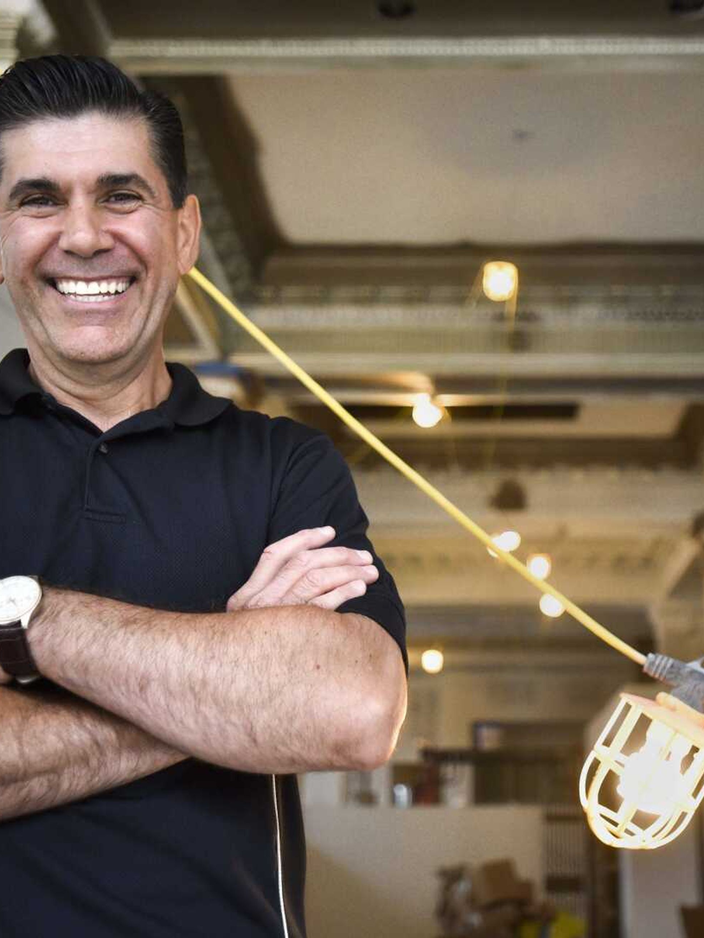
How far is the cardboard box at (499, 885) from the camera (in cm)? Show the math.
Edge pixels: (473, 885), (532, 885)
Real span ≈ 34.8 cm
Span in the image = 532 - 473 = 59 px
Focal length ≈ 1240 px
Distance from the camera = focal length * real span / span in the image = 1240 * 34.8 / 59 = 731.4 cm
